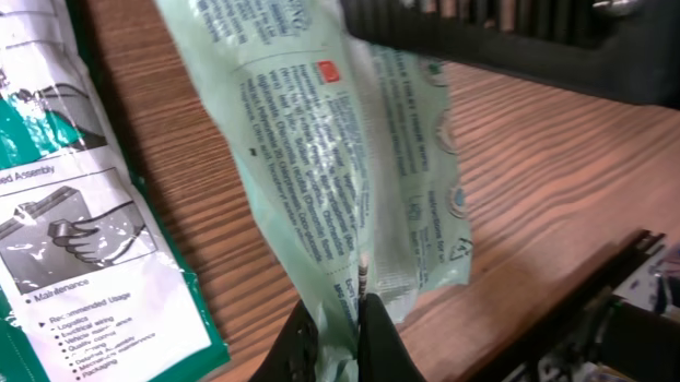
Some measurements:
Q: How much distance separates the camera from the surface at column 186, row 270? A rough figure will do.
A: It's about 16 centimeters away.
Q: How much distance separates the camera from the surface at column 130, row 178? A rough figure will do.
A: It's about 14 centimeters away.
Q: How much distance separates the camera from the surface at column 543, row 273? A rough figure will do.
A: It's about 32 centimeters away.
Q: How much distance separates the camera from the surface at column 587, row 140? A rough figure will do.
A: It's about 32 centimeters away.
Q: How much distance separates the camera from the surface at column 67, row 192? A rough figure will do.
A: It's about 13 centimeters away.
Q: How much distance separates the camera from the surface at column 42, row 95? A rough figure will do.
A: It's about 12 centimeters away.
